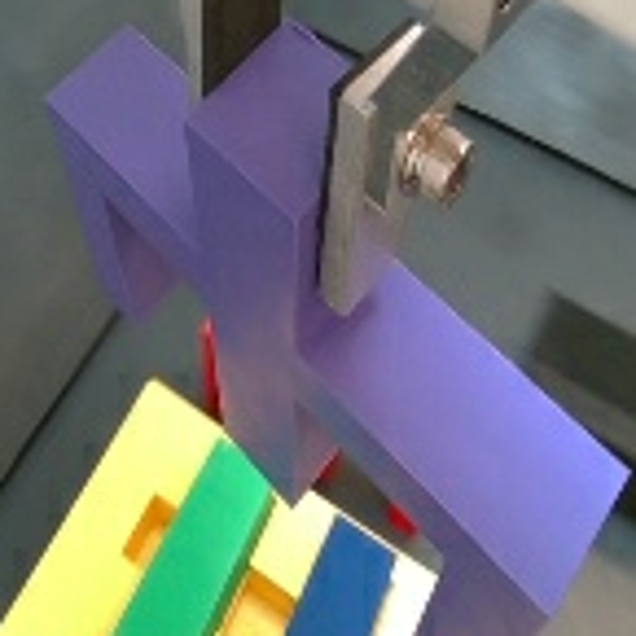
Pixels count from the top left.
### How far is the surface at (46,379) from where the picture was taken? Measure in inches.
18

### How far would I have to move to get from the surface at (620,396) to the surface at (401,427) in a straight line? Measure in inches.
16

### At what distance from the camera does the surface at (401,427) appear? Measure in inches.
6

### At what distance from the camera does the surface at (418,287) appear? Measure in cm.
16

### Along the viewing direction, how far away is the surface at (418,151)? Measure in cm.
12

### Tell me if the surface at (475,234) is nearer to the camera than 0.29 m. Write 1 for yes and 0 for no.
0

